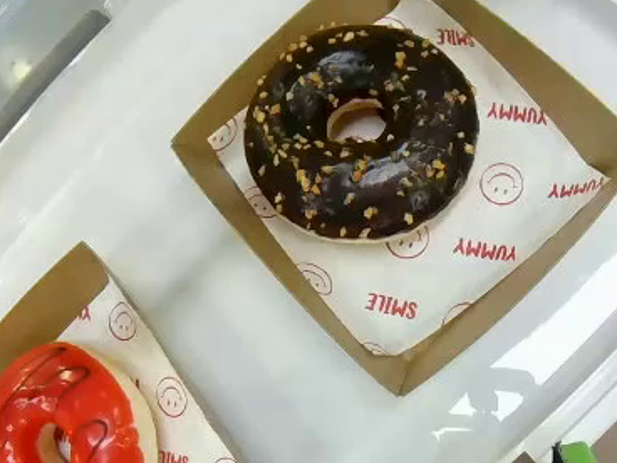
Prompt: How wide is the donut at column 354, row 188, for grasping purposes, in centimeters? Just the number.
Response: 9.0

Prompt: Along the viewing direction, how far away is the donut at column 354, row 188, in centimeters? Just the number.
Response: 21.7

